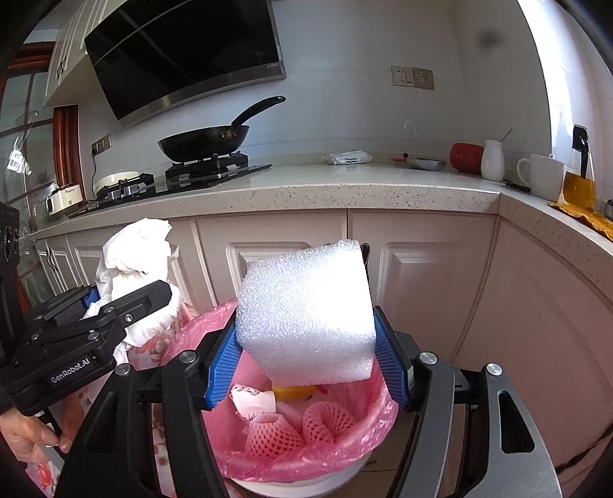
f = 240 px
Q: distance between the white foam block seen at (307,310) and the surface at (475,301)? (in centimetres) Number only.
49

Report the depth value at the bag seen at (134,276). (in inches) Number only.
5

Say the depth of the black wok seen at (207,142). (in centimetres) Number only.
57

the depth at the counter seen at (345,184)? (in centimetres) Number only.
34

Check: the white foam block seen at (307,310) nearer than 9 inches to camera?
yes

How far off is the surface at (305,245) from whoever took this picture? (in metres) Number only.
0.43

